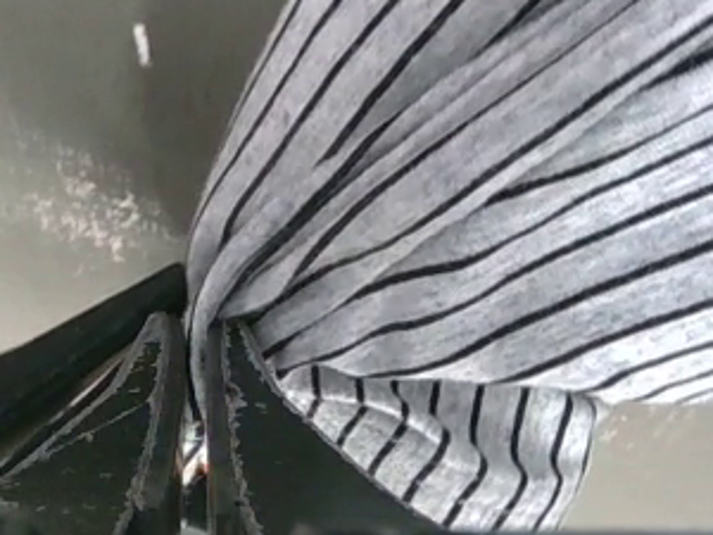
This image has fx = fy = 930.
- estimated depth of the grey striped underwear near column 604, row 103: 11.1 cm
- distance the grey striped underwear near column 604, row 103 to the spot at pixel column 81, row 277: 12.0 cm
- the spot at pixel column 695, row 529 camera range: 19.9 cm
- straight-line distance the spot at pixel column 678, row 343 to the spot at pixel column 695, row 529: 8.4 cm
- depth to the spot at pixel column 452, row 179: 12.0 cm
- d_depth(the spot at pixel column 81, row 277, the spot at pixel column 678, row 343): 6.2 cm
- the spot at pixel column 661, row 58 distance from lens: 10.8 cm
